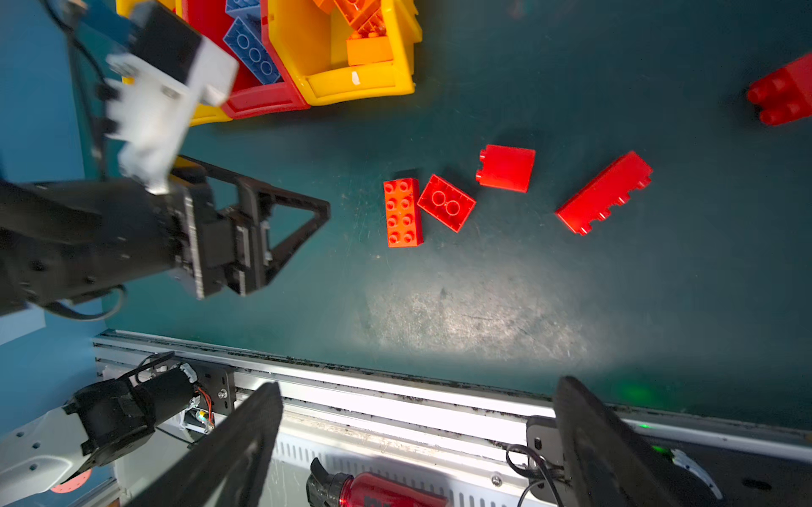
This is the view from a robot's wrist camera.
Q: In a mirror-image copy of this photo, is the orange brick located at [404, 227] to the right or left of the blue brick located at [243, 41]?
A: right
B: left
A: B
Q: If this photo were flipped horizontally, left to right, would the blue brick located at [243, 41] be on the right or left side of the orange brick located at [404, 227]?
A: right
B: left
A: A
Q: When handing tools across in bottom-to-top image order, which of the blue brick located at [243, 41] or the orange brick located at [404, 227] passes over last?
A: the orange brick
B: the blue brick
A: B
